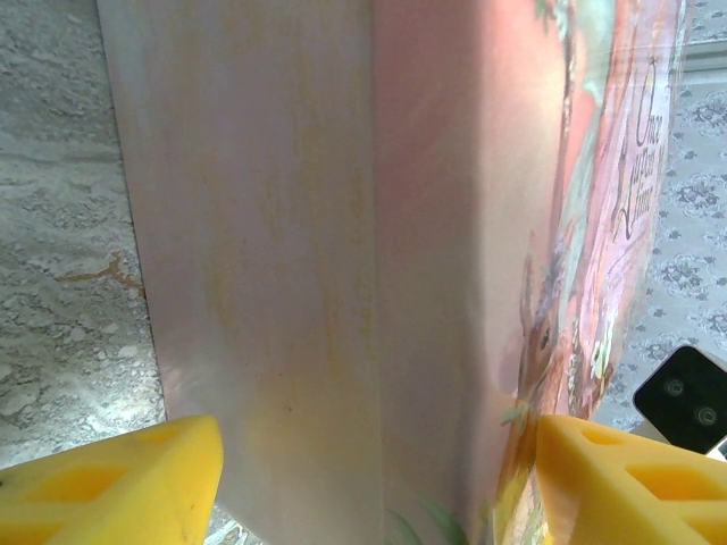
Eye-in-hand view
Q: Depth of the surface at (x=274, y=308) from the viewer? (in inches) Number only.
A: 2.9
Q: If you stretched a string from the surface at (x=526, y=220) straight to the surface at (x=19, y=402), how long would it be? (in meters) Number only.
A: 0.103
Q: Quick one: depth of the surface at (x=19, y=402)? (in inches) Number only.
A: 3.5
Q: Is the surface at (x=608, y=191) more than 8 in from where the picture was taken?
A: nope
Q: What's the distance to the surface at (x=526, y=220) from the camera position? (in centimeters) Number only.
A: 6.0
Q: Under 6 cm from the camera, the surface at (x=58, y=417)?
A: nope
